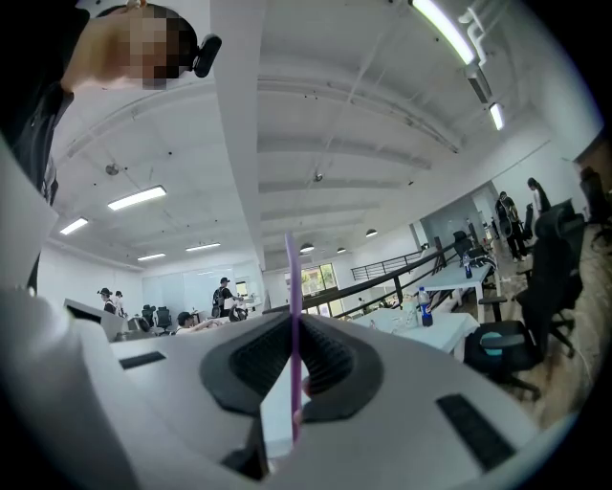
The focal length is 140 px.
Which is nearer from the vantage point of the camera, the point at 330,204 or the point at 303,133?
the point at 303,133

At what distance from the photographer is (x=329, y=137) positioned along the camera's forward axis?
2333 millimetres

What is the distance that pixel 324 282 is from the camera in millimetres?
7641

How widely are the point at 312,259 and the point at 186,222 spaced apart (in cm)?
573.8

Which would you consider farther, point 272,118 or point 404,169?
point 404,169

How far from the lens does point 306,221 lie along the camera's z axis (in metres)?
5.777

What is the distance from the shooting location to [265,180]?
10.513ft

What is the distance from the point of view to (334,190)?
421.8 cm

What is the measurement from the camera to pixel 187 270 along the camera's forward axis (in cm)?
442.8

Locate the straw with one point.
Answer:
(295, 304)

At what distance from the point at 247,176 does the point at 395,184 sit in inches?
214.31

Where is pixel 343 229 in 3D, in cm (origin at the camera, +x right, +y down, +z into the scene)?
(218.7, -71.7, 710.9)

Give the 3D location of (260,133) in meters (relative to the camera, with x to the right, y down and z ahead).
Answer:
(-0.652, -1.797, 1.984)

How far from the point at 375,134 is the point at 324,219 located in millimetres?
3879

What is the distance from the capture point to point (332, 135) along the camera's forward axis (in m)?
2.207

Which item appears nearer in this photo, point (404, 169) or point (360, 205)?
point (404, 169)

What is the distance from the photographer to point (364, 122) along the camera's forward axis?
6.757 ft

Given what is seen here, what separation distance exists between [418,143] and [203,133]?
4.587 metres
